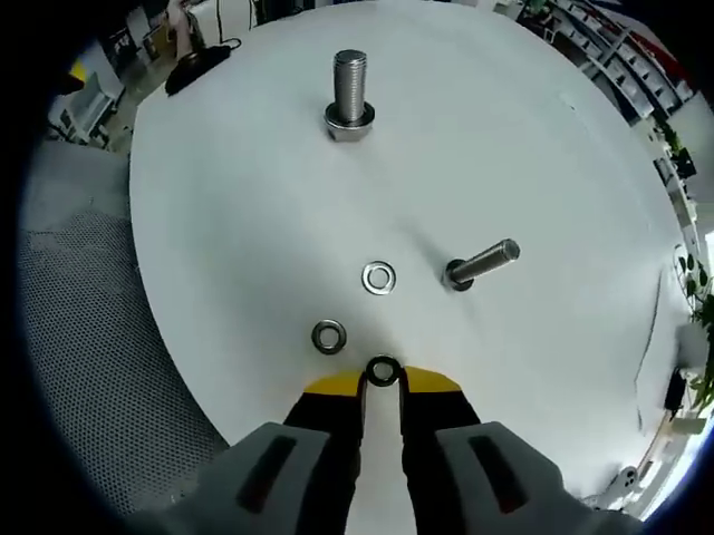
What width must the gripper clear to close on the brighter silver washer at pixel (378, 278)? Reply in plain English.

0.02 metres or so.

I'd like the distance from the camera to the brighter silver washer at pixel (378, 278). Reply in plain English.

I'd estimate 0.13 metres.

What is the distance between the camera and the small dark washer at pixel (382, 371)? Reply in plain English.

The depth is 0.12 metres.

